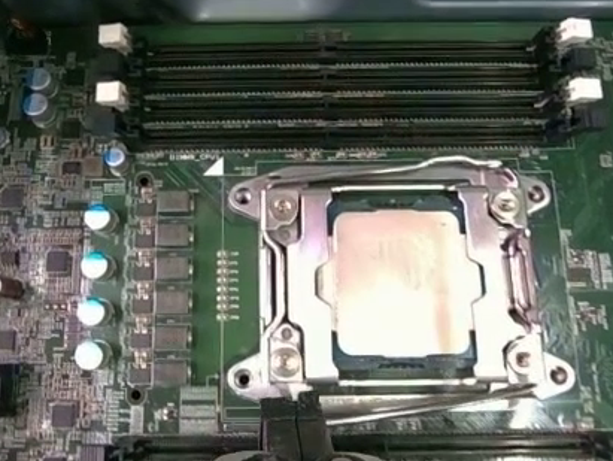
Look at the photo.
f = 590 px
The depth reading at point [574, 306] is 8 inches.
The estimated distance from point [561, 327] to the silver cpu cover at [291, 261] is 3 inches.
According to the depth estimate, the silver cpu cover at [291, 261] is 7 inches from the camera.
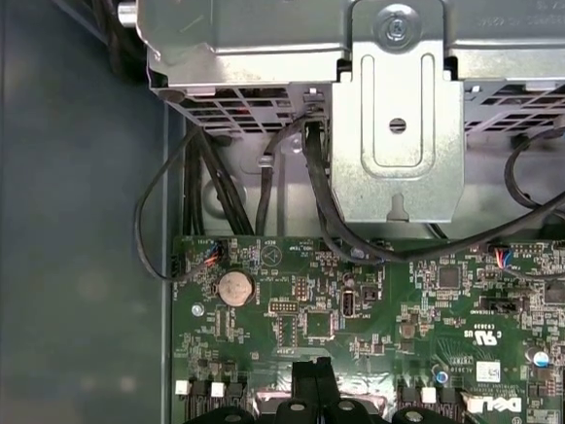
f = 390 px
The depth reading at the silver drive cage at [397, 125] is 6 inches.
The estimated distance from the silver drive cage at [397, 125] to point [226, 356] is 7 inches.
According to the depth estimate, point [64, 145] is 6 inches from the camera.
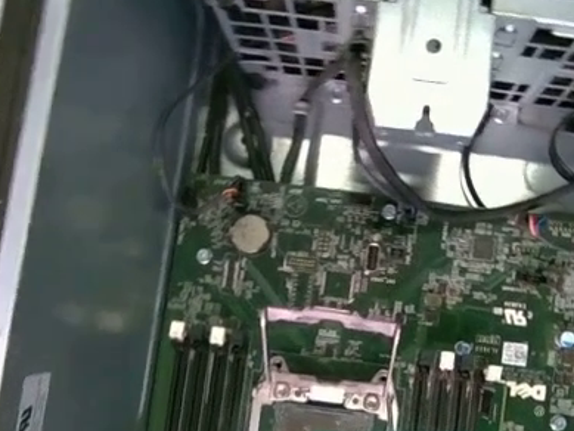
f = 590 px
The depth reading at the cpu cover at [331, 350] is 12 inches.
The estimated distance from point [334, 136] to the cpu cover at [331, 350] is 5 inches.
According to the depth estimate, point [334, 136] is 13 inches from the camera.
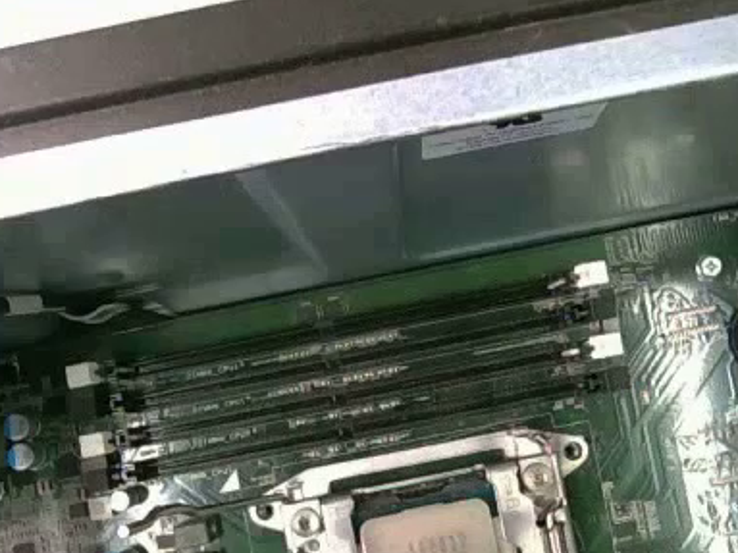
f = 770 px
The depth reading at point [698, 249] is 9 inches.
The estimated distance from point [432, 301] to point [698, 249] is 3 inches.
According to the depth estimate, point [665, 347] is 9 inches from the camera.
